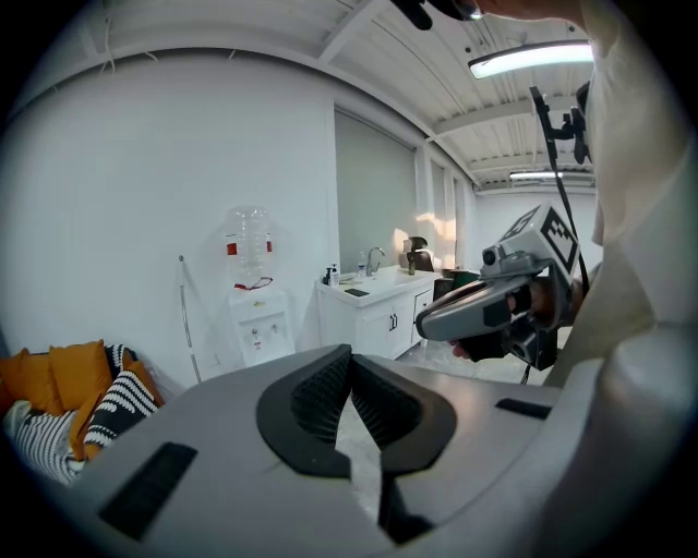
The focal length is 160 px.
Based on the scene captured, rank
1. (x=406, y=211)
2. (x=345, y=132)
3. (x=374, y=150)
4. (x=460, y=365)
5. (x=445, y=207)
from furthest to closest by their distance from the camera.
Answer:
(x=445, y=207) → (x=406, y=211) → (x=374, y=150) → (x=345, y=132) → (x=460, y=365)

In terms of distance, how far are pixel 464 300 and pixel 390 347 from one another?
3.974 ft

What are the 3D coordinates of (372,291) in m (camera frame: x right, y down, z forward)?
(0.141, 0.110, 1.034)

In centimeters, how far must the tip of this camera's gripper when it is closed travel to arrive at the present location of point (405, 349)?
144.4

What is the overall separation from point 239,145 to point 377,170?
1.492 metres

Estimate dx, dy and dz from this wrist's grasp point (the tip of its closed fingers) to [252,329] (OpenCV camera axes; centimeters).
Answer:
(-52.0, 23.8, 65.3)

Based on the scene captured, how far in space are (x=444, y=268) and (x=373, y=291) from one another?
2.478 metres

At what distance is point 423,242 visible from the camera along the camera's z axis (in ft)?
6.865

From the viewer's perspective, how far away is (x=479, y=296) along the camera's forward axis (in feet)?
0.369

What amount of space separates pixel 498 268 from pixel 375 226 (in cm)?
175.0

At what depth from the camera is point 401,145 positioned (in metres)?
2.053

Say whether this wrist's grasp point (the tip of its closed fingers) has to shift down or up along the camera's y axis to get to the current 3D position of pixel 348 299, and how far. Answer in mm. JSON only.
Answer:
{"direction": "down", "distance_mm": 90}

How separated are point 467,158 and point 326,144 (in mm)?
3740

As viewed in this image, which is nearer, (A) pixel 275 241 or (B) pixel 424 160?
(A) pixel 275 241

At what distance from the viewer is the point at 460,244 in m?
3.511

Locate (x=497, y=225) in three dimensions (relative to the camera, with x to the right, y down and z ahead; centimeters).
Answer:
(432.5, -144.7, 375.5)

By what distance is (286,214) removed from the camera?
106.7cm

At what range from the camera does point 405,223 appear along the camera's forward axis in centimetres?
218.6

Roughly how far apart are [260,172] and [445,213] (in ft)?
11.009

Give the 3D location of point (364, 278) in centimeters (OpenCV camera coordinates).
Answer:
(12.8, 3.6, 143.0)

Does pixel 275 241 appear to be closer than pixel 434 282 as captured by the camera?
Yes

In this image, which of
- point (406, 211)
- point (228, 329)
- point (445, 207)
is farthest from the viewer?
point (445, 207)

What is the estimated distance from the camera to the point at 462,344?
0.480 ft

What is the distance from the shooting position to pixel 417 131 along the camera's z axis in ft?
6.462

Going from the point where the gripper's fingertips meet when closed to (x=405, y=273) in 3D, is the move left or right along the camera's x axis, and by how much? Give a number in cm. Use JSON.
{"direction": "right", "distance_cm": 55.8}

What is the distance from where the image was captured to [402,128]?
176.6cm

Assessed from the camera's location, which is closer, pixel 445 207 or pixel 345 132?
pixel 345 132
